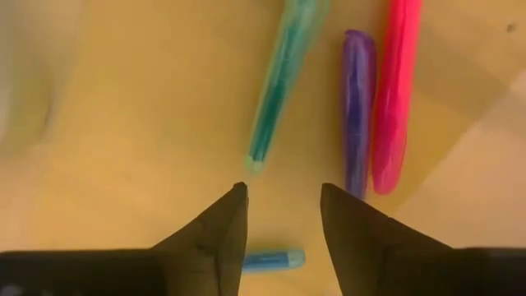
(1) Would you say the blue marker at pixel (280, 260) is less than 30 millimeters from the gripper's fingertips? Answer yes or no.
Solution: No
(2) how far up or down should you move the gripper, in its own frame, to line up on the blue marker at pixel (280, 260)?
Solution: Down by 50 millimeters
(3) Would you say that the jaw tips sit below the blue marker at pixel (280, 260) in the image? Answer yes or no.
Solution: No
